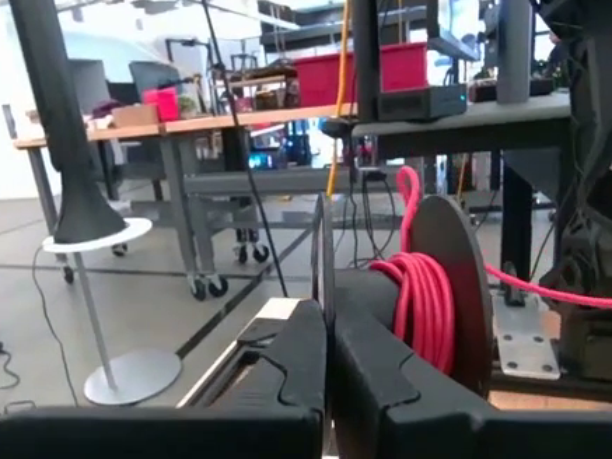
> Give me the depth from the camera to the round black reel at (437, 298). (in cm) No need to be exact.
11 cm
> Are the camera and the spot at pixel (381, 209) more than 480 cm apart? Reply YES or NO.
NO
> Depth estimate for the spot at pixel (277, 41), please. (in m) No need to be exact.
5.39 m
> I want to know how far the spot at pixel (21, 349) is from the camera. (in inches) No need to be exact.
85 in
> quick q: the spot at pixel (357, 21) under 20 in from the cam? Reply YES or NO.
NO
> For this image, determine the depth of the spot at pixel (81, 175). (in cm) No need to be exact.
158 cm
